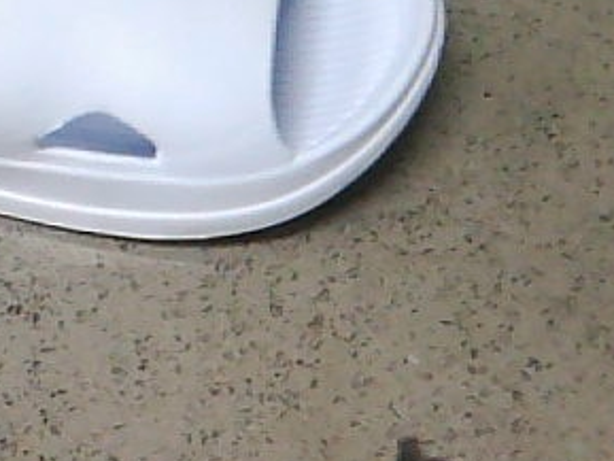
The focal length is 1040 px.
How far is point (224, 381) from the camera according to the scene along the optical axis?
0.266 metres

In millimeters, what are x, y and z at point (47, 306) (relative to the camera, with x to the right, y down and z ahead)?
(-69, 20, 274)

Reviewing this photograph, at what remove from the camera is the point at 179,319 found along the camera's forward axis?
0.903 ft

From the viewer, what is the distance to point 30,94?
0.848 ft

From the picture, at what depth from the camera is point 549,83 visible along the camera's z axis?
0.332m

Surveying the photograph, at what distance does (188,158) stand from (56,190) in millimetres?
37

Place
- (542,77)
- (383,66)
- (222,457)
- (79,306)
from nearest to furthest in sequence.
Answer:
(222,457) < (79,306) < (383,66) < (542,77)

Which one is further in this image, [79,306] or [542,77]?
[542,77]

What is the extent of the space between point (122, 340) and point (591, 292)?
127 millimetres

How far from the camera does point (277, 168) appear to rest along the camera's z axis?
0.905 ft

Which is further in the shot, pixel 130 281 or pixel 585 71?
pixel 585 71

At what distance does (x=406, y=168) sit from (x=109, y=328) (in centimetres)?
10.0

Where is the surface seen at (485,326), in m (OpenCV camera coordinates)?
(0.047, 0.025, 0.282)

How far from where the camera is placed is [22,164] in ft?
0.886

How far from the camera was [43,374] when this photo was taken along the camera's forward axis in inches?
10.32

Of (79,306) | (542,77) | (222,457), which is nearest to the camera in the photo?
(222,457)

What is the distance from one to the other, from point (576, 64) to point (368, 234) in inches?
3.71

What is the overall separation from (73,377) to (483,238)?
119 mm

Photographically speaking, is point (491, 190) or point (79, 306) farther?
point (491, 190)

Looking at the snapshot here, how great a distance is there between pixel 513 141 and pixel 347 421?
106mm

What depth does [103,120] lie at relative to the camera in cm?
26.7

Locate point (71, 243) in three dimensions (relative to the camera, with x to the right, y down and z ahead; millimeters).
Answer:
(-65, 3, 285)

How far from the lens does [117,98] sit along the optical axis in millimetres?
264
